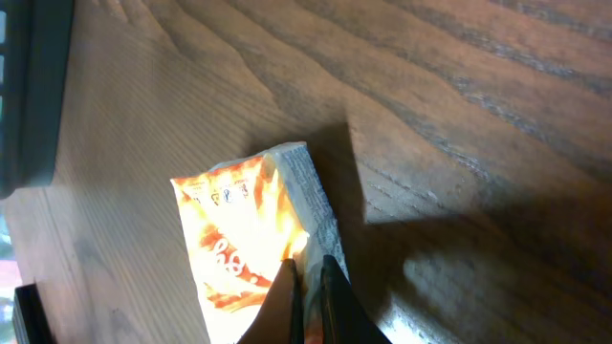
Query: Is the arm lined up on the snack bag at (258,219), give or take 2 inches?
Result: yes
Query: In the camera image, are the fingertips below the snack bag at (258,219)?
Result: yes
